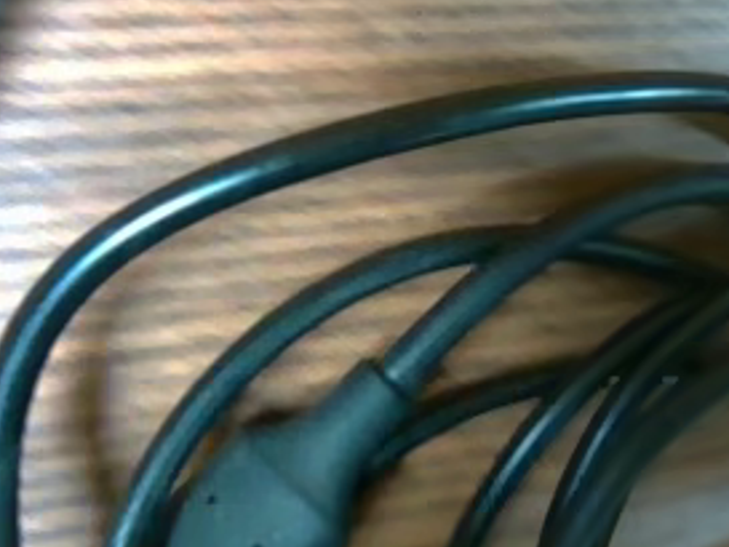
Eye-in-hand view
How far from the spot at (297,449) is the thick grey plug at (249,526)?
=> 0.8 cm.
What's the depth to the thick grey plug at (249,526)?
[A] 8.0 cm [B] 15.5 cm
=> A
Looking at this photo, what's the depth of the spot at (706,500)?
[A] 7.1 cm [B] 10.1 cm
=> B
